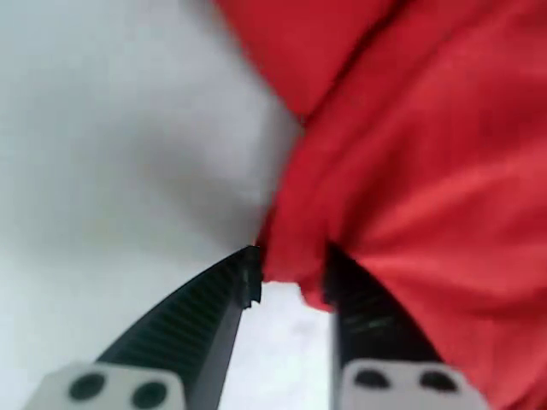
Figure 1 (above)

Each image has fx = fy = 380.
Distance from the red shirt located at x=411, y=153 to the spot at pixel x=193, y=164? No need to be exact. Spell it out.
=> Seven centimetres
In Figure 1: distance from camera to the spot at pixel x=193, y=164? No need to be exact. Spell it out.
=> Twelve centimetres
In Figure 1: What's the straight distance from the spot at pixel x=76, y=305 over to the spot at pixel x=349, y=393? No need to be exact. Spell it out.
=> Eleven centimetres
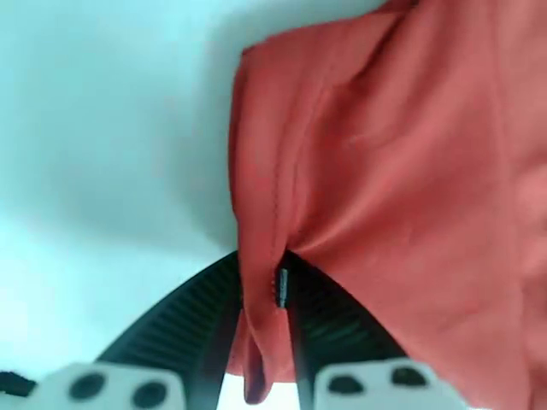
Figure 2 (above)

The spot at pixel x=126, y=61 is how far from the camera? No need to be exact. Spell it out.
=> Eleven centimetres
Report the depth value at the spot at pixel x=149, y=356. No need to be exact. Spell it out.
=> Eight centimetres
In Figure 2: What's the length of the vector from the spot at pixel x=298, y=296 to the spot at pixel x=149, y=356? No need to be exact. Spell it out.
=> Four centimetres
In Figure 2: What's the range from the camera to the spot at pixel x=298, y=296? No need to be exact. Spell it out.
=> Eleven centimetres
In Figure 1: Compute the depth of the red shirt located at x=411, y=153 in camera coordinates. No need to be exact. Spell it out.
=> Twelve centimetres
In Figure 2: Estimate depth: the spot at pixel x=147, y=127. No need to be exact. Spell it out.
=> Twelve centimetres
